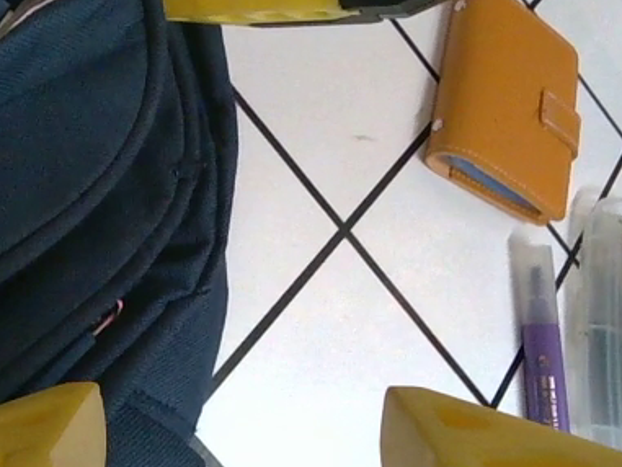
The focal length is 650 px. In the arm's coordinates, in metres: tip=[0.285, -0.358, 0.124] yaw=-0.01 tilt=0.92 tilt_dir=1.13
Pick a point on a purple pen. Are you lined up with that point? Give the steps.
Purple pen: pixel (546, 348)
Where the gripper would land if it went straight down: (49, 415)
Offset right in the image ~ 0.210 m
Offset up in the image ~ 0.029 m
Image right, in the arm's axes = (cos(yaw), sin(yaw)) = (cos(-0.01), sin(-0.01)) = (1.000, -0.010)
Image up, in the arm's axes = (-sin(yaw), cos(yaw)) = (0.010, 1.000)
Move = offset right * image right + offset up * image up = 0.210 * (1.000, -0.010) + 0.029 * (0.010, 1.000) = (0.210, 0.027) m
Target = tip + move = (0.285, -0.358) + (0.210, 0.027) = (0.495, -0.331) m
Length of the move = sqrt(0.210**2 + 0.027**2) = 0.212 m
Lined up (within 0.02 m)? 0.212 >= 0.02, so no
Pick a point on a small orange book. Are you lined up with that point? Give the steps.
Small orange book: pixel (505, 105)
Where the gripper would land if it went straight down: (49, 415)
Offset right in the image ~ 0.188 m
Offset up in the image ~ 0.135 m
Image right, in the arm's axes = (cos(yaw), sin(yaw)) = (cos(-0.01), sin(-0.01)) = (1.000, -0.010)
Image up, in the arm's axes = (-sin(yaw), cos(yaw)) = (0.010, 1.000)
Move = offset right * image right + offset up * image up = 0.188 * (1.000, -0.010) + 0.135 * (0.010, 1.000) = (0.189, 0.133) m
Target = tip + move = (0.285, -0.358) + (0.189, 0.133) = (0.474, -0.225) m
Length of the move = sqrt(0.189**2 + 0.133**2) = 0.231 m
Lined up (within 0.02 m)? 0.231 >= 0.02, so no
